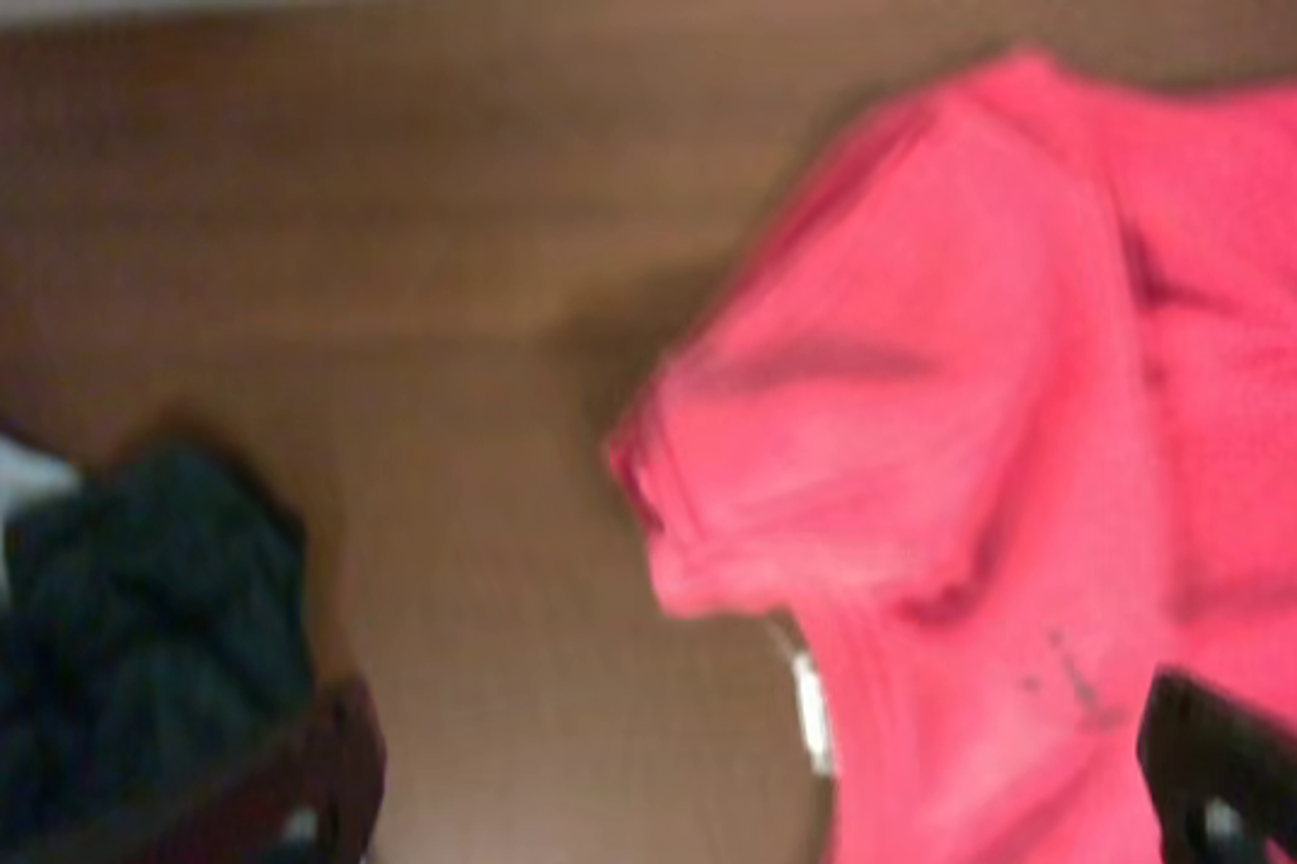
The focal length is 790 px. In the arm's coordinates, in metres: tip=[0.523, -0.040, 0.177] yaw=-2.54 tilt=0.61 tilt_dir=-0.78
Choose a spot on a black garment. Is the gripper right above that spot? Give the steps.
Black garment: pixel (148, 666)
Going straight down, the gripper lands at: (832, 605)
Gap right in the picture ≈ -0.242 m
Gap up in the picture ≈ -0.024 m
Picture right, in the arm's axes = (cos(yaw), sin(yaw)) = (cos(-2.54), sin(-2.54)) = (-0.824, -0.566)
Picture up, in the arm's axes = (-sin(yaw), cos(yaw)) = (0.566, -0.824)
Move = gap right × picture right + gap up × picture up = -0.242 × (-0.824, -0.566) + (-0.024) × (0.566, -0.824) = (0.186, 0.157) m
New position = tip + move = (0.523, -0.040) + (0.186, 0.157) = (0.709, 0.117) m
Length of the move = √(0.186² + 0.157²) = 0.243 m
Lined up (within 0.02 m)? 0.243 ≥ 0.02, so no
